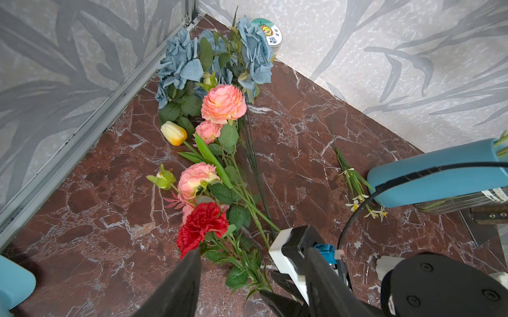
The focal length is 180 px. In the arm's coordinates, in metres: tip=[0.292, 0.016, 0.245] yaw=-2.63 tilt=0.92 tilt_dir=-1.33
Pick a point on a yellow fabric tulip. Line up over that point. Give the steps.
Yellow fabric tulip: pixel (174, 132)
Where the gripper would land: (210, 246)
Offset right in the picture ≈ -0.076 m
Offset up in the picture ≈ 0.169 m
Picture right, in the arm's axes = (cos(yaw), sin(yaw)) = (cos(-2.63), sin(-2.63)) = (-0.872, -0.490)
Picture up, in the arm's axes = (-sin(yaw), cos(yaw)) = (0.490, -0.872)
Move = offset right × picture right + offset up × picture up = -0.076 × (-0.872, -0.490) + 0.169 × (0.490, -0.872) = (0.149, -0.110) m
New position = tip + move = (0.292, 0.016) + (0.149, -0.110) = (0.441, -0.094) m
Distance to move = √(0.149² + (-0.110)²) = 0.185 m
Lined up before the move (within 0.02 m)? 0.185 ≥ 0.02, so no
